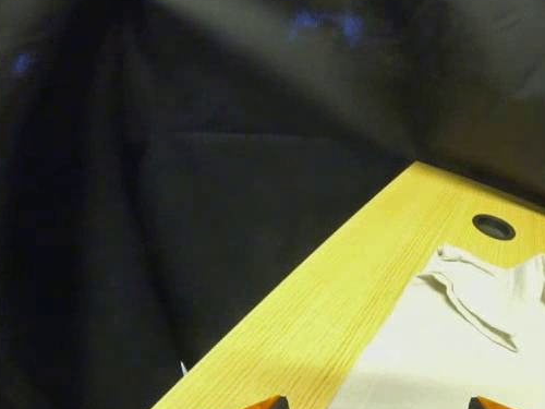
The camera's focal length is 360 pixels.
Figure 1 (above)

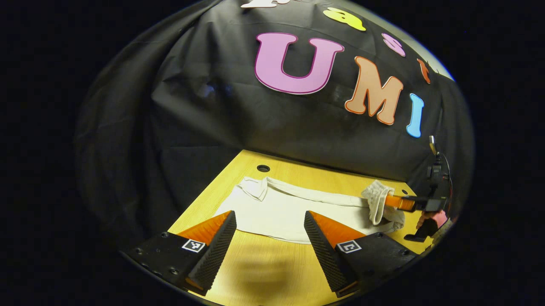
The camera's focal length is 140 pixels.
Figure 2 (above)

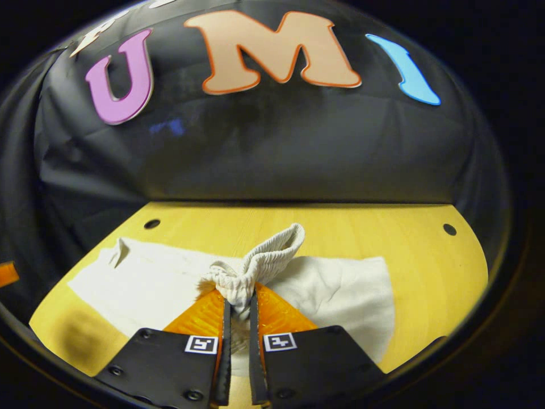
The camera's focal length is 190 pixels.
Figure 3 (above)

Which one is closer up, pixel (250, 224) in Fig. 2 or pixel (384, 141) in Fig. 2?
pixel (250, 224) in Fig. 2
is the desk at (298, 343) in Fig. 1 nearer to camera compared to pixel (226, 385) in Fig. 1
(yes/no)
no
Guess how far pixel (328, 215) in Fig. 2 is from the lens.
349 mm
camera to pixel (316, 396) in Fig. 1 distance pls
168 mm
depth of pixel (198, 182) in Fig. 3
433 mm
